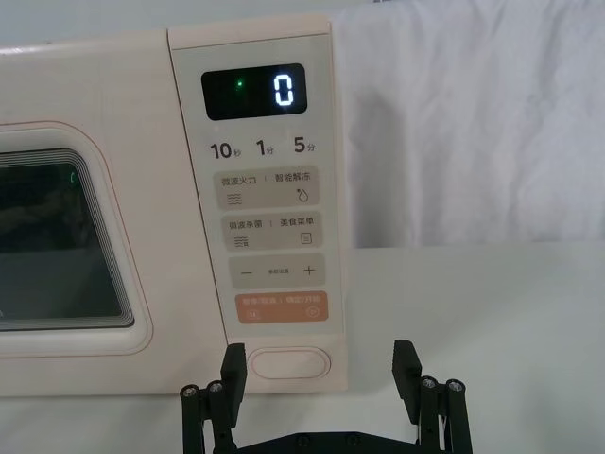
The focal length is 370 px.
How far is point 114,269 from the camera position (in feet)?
0.79

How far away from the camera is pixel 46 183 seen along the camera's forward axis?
0.716 ft

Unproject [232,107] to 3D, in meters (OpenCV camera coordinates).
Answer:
(-0.036, -0.063, 0.191)

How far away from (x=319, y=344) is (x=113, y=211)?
0.15m

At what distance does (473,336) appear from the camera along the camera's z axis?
0.33 m

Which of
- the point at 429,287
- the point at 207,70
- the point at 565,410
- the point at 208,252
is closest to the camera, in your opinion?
the point at 207,70

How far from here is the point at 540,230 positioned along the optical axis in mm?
548

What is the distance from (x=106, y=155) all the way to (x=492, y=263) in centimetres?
41.3

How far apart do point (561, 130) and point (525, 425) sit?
0.41m

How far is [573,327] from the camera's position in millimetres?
326

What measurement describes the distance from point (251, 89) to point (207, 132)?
3.3cm

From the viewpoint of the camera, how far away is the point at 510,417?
0.25 m

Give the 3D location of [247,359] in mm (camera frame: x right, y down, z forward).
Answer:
(-37, 90, 255)

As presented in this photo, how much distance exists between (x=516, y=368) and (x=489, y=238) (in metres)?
0.31

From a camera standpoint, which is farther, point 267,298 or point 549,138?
point 549,138

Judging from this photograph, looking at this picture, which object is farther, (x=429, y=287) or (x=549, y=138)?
(x=549, y=138)

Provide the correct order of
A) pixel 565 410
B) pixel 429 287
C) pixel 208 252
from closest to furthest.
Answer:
1. pixel 208 252
2. pixel 565 410
3. pixel 429 287

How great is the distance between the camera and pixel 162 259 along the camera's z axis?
0.23 m

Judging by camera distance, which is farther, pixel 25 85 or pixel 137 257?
pixel 137 257

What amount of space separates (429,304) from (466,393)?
0.11 m

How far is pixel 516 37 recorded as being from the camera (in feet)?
1.50

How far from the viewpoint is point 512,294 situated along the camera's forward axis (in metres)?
0.38

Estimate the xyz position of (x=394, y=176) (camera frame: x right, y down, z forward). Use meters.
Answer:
(0.134, -0.076, 0.538)
